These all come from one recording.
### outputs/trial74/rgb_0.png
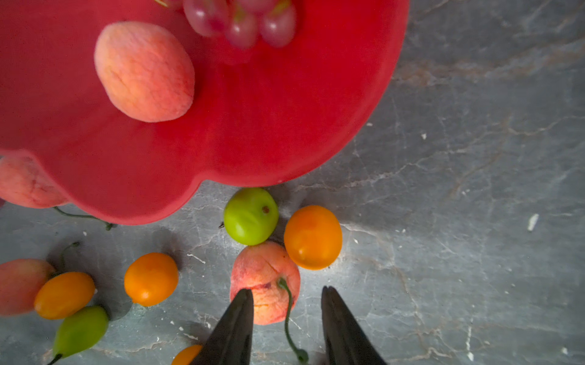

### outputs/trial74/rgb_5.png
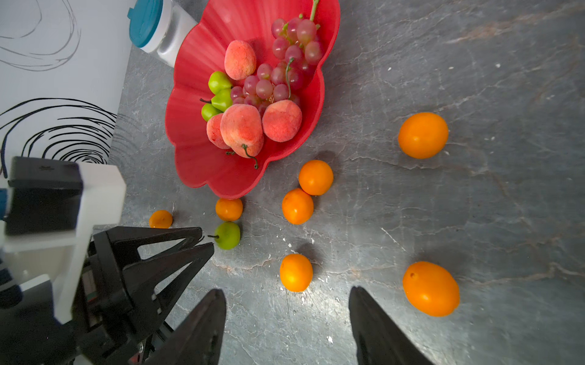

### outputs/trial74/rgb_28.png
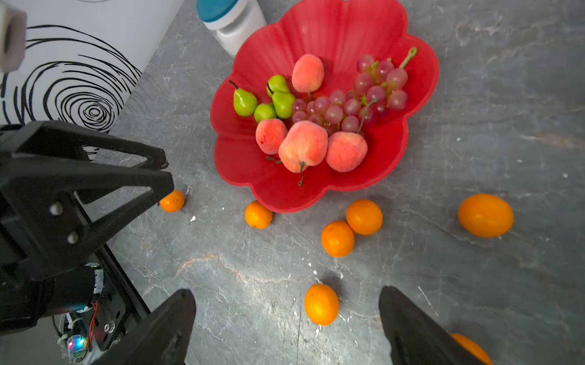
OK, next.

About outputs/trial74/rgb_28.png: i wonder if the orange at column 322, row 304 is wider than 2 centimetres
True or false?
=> True.
